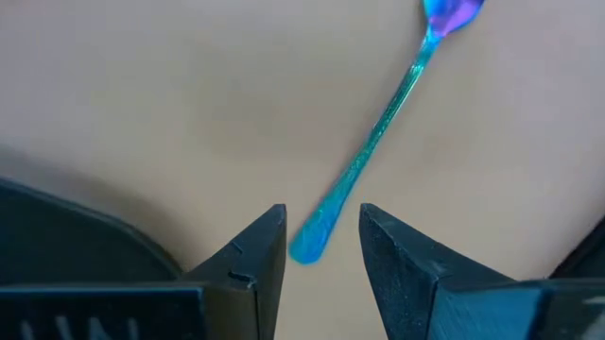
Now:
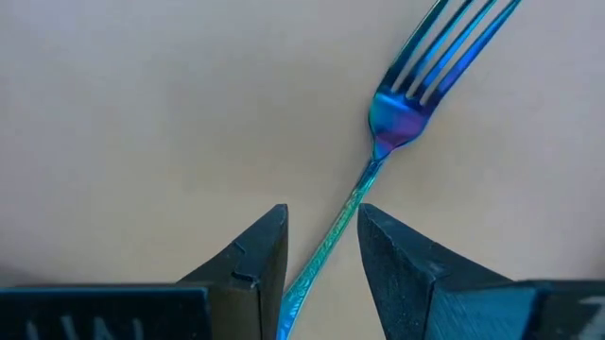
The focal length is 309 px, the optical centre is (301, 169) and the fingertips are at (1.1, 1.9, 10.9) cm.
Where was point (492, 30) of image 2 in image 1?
out of view
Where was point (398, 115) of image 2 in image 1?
[453, 0]
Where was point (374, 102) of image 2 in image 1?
out of view
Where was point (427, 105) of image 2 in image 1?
out of view
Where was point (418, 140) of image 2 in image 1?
[470, 27]
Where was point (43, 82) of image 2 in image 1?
out of view
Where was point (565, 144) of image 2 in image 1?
out of view
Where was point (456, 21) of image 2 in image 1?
out of view
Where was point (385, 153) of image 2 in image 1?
[438, 38]
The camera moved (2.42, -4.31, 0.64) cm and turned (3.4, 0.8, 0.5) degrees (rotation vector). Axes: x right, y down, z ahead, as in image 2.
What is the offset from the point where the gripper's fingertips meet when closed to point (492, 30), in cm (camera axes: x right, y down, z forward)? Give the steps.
Same point in image 1: out of view, so can't triangulate
Depth ~ 11.8 cm
Right of the camera = (x - centre x) * depth / focal length = (492 - 301) * 11.8 / 309 = 7.3 cm
Down from the camera = (y - centre y) * depth / focal length = (30 - 169) * 11.8 / 309 = -5.3 cm
From the fingertips = (right, down, depth) - fingertips = (7.3, -5.3, 11.8) - (1.1, 1.9, 10.9) = (6.2, -7.2, 0.9) cm
Between the fingers? no
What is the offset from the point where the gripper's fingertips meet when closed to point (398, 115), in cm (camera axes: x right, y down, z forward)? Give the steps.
Same point in image 1: (453, 0)
Lens distortion: small
With the camera's turn undone = (453, 0) rotated by (-3.4, -0.8, -0.5) degrees = (442, 23)
Disparity in y = 23 - 115 = -92 px
Pixels from centre = 23 - 169 = -146 px
Depth = (focal length * move down - pixels from centre * move ahead) / disparity = (309 * (-4.31) - (-146) * 0.64) / (-92) = (-1331.79 - (-93.44)) / (-92) = -1238.35 / (-92) = 13.5 cm
Right of the camera = (x - centre x) * depth / focal length = (398 - 301) * 13.5 / 309 = 4.2 cm
Down from the camera = (y - centre y) * depth / focal length = (115 - 169) * 13.5 / 309 = -2.4 cm
From the fingertips = (right, down, depth) - fingertips = (4.2, -2.4, 13.5) - (1.1, 1.9, 10.9) = (3.1, -4.3, 2.6) cm
Between the fingers? no
